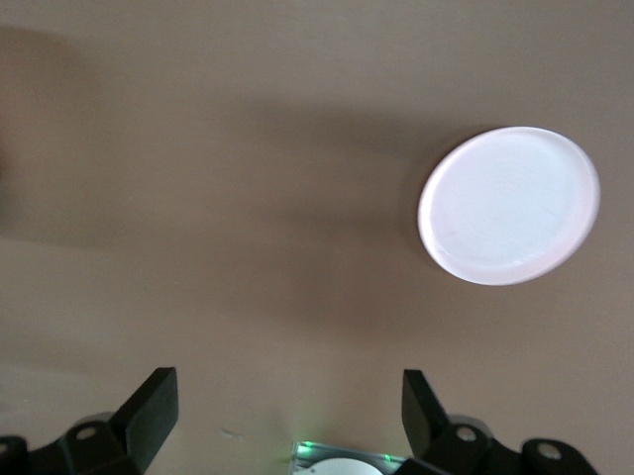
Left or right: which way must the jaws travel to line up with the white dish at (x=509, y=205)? Right.
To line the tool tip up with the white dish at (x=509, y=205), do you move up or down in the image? Up.
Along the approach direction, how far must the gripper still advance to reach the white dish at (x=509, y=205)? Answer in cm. 27.7 centimetres.
